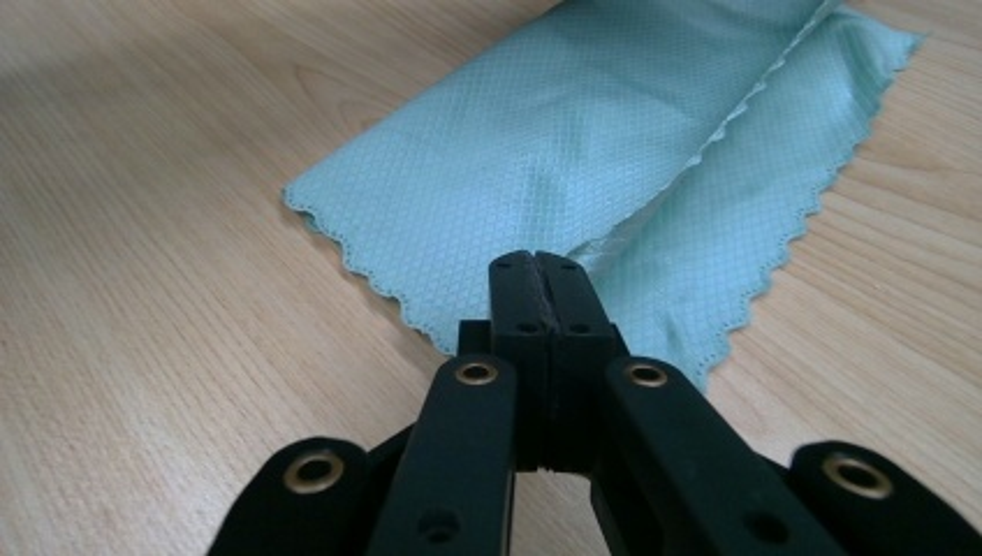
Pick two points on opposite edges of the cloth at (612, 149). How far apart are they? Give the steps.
Actual span ≈ 12.9 cm
Opposite edges: (473, 60), (783, 259)
Span in pixels = √((783 − 473)² + (259 − 60)²) = 368 px
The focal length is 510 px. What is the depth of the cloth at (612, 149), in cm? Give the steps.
Distance from the camera = focal length × actual span ÷ span in pixels = 510 × 12.9 ÷ 368 = 17.9 cm
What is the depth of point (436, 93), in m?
0.183
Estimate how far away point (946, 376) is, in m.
0.126
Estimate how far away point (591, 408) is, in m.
0.076
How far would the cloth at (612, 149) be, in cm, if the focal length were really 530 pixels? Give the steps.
Distance from the camera = focal length × actual span ÷ span in pixels = 530 × 12.9 ÷ 368 = 18.6 cm
